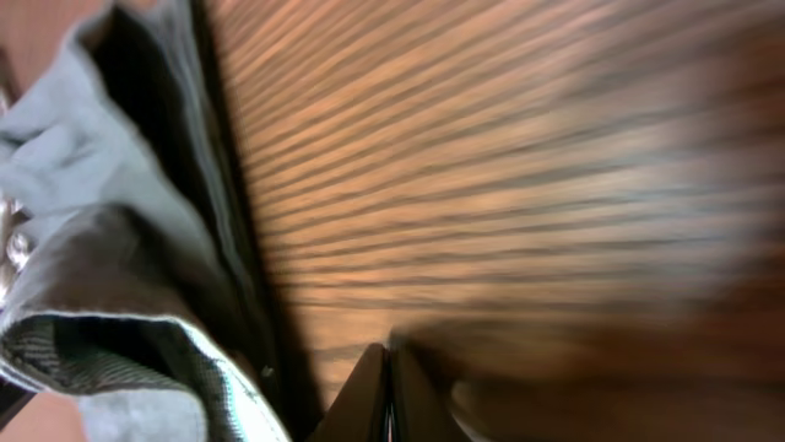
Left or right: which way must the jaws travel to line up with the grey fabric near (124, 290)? Left
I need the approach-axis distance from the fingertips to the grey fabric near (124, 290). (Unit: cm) Approximately 3.2cm
